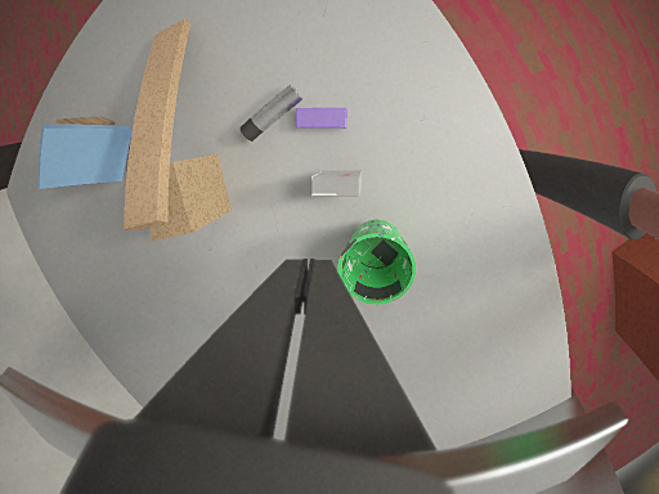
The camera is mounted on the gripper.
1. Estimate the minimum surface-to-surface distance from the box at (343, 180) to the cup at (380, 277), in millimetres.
32
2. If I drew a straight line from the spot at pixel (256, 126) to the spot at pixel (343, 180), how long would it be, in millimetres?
110
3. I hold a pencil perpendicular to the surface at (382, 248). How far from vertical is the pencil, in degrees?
0
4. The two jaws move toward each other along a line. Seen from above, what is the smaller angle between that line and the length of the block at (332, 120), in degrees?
1
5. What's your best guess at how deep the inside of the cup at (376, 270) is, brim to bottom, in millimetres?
63
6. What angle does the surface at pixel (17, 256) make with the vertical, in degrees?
0
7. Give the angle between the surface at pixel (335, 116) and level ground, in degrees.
0
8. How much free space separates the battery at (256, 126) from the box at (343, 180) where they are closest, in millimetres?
70
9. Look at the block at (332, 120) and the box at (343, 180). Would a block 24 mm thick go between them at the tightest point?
yes
